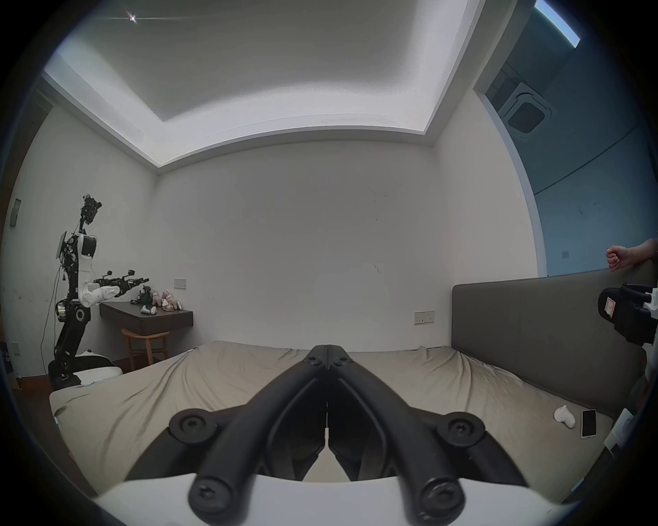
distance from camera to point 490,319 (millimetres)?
About 863 mm.
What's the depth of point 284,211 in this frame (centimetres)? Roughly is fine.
About 156 cm.
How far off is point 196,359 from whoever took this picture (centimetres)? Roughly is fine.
About 97 cm.
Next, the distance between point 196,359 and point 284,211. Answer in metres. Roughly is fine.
About 1.30 m.
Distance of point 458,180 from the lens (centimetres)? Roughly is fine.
About 125 cm.
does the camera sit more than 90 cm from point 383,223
Yes.
